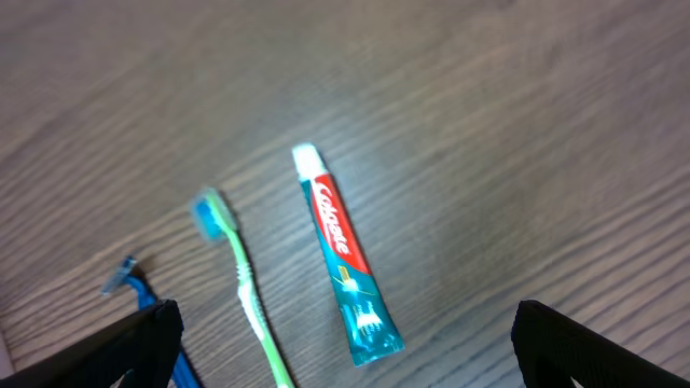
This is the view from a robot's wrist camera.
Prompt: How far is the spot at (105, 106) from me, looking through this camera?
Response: 278 millimetres

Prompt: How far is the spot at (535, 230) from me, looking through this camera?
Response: 228 millimetres

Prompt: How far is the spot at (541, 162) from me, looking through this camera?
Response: 233 millimetres

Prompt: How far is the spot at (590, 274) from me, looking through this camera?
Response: 221 millimetres

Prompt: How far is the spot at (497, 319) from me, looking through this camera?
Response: 224 millimetres

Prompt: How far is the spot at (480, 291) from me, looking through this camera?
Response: 227 millimetres

